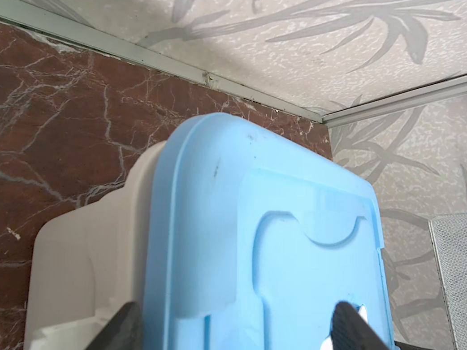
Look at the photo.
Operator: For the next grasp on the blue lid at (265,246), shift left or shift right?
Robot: right
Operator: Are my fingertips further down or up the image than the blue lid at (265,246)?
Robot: down
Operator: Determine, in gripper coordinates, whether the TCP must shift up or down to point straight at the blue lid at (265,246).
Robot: down
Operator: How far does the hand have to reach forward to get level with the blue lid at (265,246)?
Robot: about 6.9 centimeters
